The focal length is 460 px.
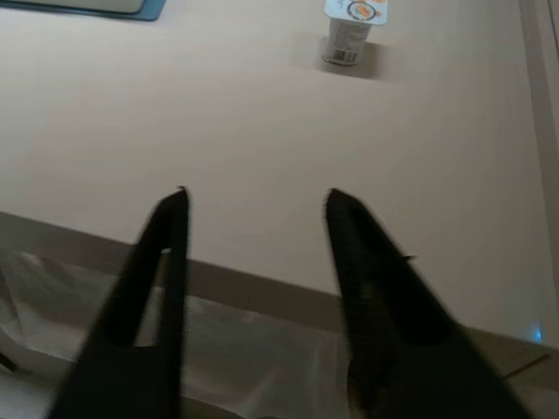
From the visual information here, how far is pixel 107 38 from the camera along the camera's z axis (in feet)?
1.731

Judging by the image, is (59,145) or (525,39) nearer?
(59,145)

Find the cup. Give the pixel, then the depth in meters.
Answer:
(353,23), 0.486 meters

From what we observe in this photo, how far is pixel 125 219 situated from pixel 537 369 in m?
0.368

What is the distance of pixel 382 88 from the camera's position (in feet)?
1.684

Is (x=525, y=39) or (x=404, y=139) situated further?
(x=525, y=39)

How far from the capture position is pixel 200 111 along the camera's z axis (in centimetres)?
47.1

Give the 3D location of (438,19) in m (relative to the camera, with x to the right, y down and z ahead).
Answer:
(0.187, -0.227, 0.596)

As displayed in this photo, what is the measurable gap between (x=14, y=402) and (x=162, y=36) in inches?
40.56

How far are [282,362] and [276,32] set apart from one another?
1.586ft

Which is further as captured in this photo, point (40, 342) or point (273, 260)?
point (40, 342)

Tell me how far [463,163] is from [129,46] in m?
0.374

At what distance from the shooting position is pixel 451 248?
405 mm

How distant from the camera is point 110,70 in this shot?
1.628 feet

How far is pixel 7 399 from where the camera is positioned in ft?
3.562

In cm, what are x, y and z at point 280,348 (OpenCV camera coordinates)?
(0.0, 21.7, 72.5)

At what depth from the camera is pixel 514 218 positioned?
0.429m

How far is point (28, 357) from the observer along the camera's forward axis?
3.171ft
